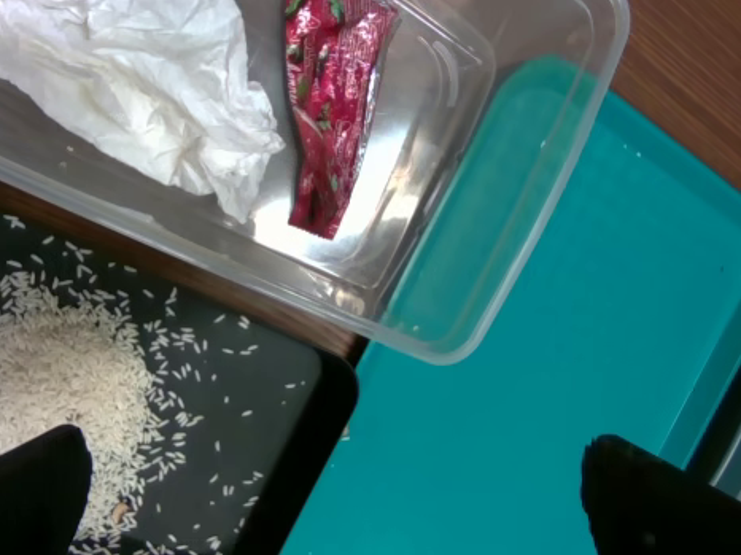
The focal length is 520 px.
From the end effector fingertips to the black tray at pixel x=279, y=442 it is 24 cm.
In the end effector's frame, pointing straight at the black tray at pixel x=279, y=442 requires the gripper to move down.
